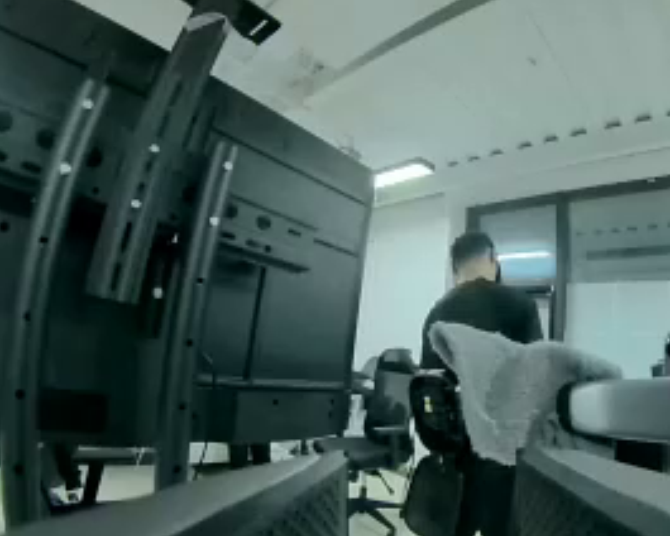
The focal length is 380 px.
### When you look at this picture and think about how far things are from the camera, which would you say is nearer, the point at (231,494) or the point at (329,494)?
the point at (231,494)

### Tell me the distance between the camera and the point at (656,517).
The depth is 51 mm.

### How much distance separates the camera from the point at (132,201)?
It's about 562 mm away.

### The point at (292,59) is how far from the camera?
Depth: 2076 mm.

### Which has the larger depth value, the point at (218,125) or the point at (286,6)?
The point at (286,6) is farther.

